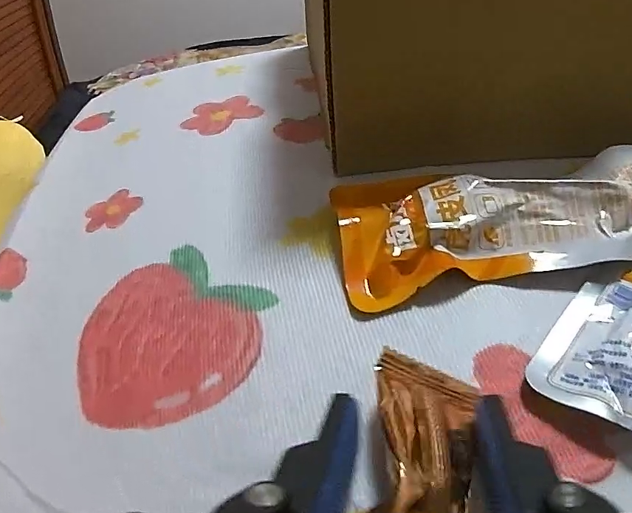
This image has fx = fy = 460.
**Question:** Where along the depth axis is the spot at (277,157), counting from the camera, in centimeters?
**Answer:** 23.8 cm

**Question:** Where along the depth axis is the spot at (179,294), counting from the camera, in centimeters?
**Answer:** 17.1 cm

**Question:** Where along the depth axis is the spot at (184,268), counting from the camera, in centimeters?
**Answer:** 18.2 cm

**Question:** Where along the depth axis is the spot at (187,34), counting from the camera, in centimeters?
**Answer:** 186.9 cm

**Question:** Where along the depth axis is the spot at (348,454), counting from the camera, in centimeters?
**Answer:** 9.7 cm

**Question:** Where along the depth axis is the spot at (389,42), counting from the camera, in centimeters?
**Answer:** 17.0 cm

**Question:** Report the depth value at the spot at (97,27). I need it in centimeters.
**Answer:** 174.3 cm

